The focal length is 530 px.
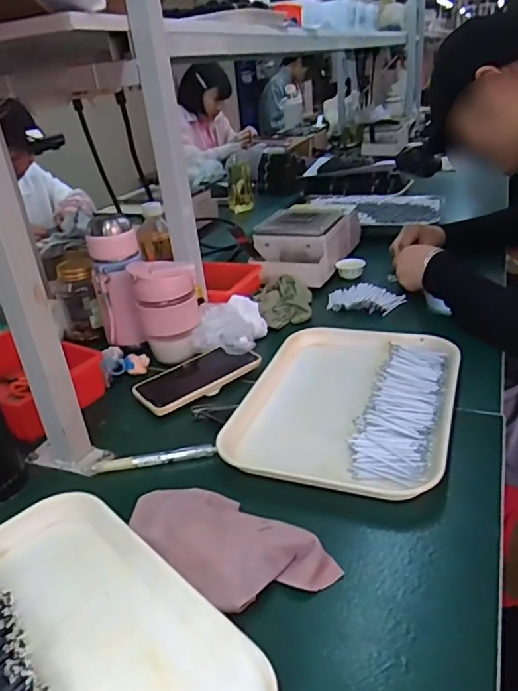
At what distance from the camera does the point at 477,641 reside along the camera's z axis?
0.363m

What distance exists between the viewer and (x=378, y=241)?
44.88 inches

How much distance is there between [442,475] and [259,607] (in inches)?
8.03

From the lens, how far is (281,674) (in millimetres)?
345

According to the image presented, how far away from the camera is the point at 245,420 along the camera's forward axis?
23.61 inches

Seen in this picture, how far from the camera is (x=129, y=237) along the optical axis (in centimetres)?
76.3

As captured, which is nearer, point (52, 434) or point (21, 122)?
point (52, 434)

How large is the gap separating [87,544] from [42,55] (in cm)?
123.4

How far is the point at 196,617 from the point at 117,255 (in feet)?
1.702

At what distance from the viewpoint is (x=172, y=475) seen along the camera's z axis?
55.3 cm

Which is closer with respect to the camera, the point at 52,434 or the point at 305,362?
the point at 52,434

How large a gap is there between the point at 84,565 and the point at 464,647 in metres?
0.302

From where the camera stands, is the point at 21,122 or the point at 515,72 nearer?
the point at 515,72

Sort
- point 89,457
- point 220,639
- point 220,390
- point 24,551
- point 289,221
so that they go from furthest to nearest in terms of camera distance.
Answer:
point 289,221, point 220,390, point 89,457, point 24,551, point 220,639

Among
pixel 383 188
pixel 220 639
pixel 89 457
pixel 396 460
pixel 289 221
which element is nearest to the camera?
pixel 220 639

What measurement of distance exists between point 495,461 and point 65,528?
410 millimetres

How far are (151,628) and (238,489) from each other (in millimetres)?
163

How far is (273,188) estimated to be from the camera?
5.760 feet

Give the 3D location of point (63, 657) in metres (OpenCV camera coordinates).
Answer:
(-0.141, 0.225, 0.385)

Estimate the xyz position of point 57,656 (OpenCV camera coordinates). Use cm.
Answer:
(-14.6, 22.5, 38.5)

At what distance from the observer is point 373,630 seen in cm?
37.6

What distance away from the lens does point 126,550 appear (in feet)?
1.500

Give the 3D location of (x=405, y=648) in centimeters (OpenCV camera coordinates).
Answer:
(10.0, 20.6, 36.2)
